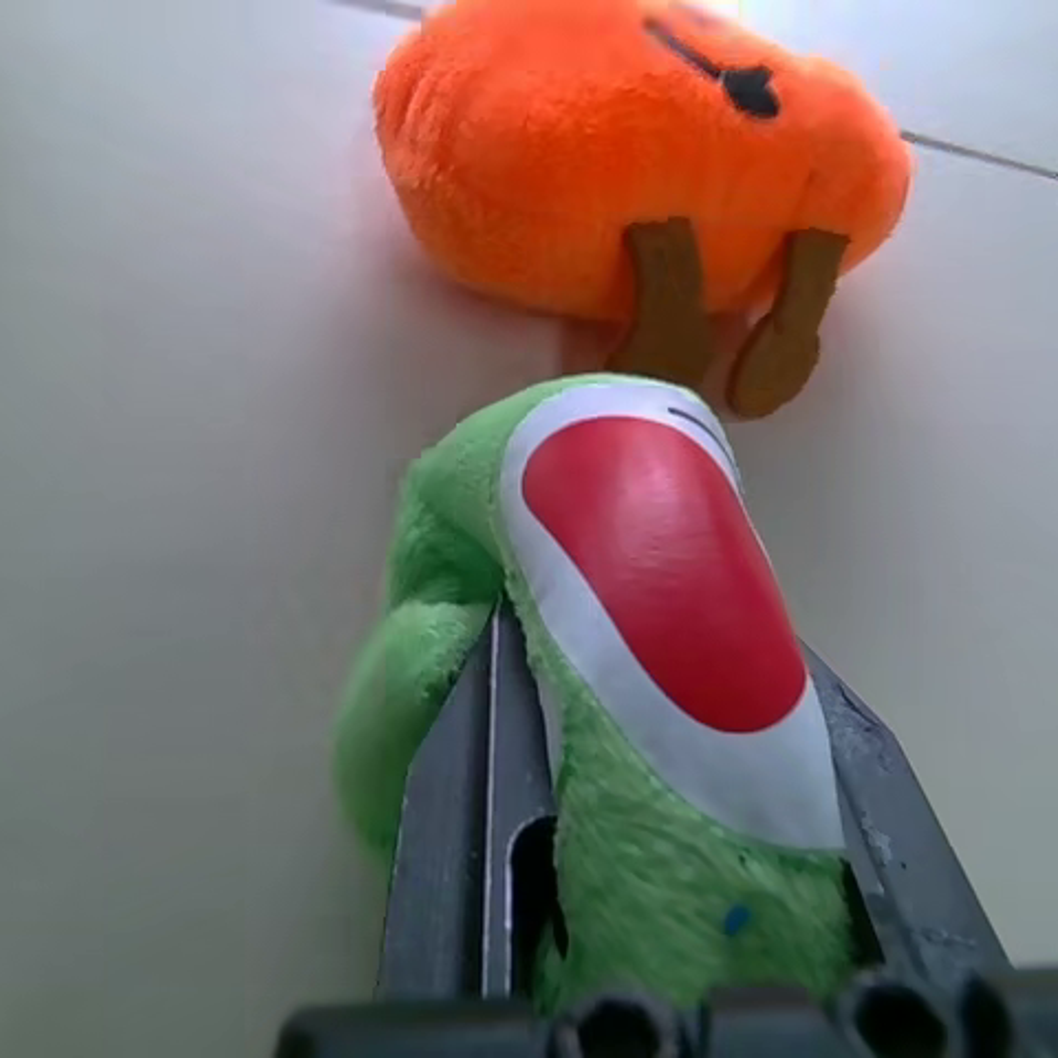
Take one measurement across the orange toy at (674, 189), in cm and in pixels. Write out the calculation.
True span ≈ 8.8 cm
Endpoints: (408, 39), (834, 279)
Span in the image = √((834 − 408)² + (279 − 39)²) = 489 px
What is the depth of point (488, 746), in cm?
6.6
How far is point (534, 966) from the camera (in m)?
0.057
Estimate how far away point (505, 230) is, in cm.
14.7
